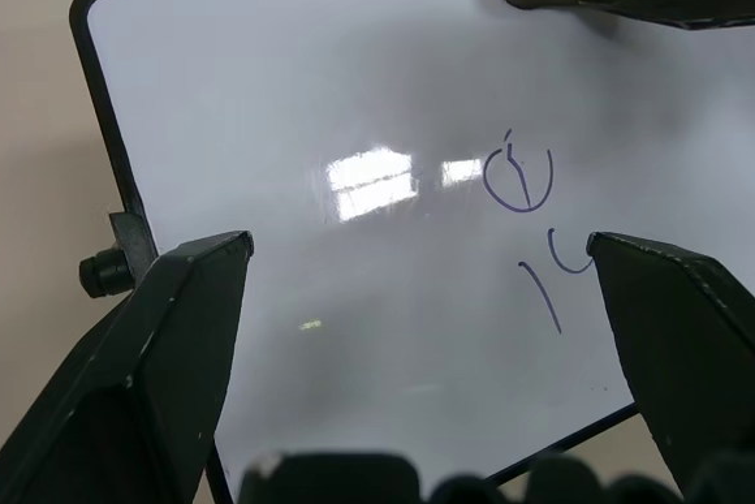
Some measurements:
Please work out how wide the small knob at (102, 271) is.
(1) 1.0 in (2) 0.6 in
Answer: 2
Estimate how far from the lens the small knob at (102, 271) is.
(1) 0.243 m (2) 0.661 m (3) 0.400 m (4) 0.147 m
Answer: 4
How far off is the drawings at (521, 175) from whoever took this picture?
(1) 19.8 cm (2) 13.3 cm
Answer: 1
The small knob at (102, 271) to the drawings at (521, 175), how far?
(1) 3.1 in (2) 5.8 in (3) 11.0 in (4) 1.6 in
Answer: 2
